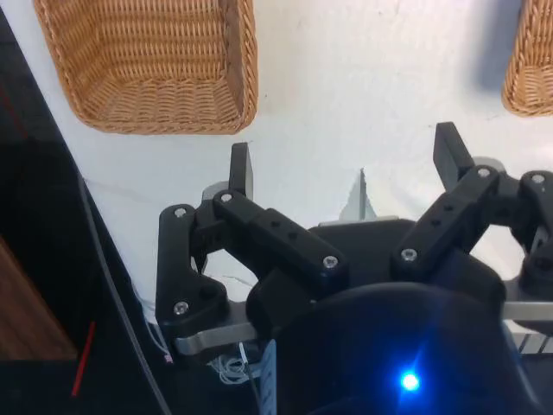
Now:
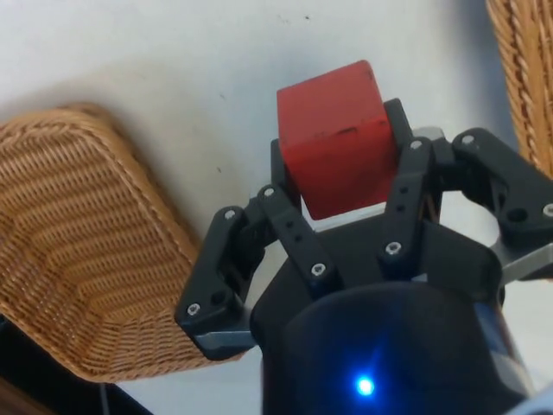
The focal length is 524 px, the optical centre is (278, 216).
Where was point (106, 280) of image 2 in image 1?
[130, 28]
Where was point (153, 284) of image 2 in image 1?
[173, 45]
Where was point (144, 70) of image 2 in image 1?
out of view
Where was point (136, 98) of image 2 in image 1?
out of view
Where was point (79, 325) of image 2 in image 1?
[89, 67]
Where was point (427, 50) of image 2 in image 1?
out of view
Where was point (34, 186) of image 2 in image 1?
out of view
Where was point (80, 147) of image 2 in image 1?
out of view
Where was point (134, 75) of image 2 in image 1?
out of view
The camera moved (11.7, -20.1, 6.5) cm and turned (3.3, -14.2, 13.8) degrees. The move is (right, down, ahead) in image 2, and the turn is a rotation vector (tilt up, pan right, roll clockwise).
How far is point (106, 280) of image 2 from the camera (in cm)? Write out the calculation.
Same point in image 1: (130, 28)
Lens distortion: small
With the camera's turn undone = (130, 28) rotated by (-3.3, 14.2, -13.8) degrees = (230, 92)
Disparity in y = 92 - 280 = -188 px
Pixels from centre = 92 - 216 = -124 px
Depth = (focal length * move down - pixels from centre * move ahead) / disparity = (524 * (-20.1) - (-124) * 6.5) / (-188) = (-10532.4 - (-806)) / (-188) = -9726.4 / (-188) = 51.7 cm
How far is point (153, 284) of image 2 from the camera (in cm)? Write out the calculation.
Same point in image 1: (173, 45)
Lens distortion: small
With the camera's turn undone = (173, 45) rotated by (-3.3, 14.2, -13.8) degrees = (271, 95)
Disparity in y = 95 - 284 = -189 px
Pixels from centre = 95 - 216 = -121 px
Depth = (focal length * move down - pixels from centre * move ahead) / disparity = (524 * (-20.1) - (-121) * 6.5) / (-189) = (-10532.4 - (-786.5)) / (-189) = -9745.9 / (-189) = 51.6 cm
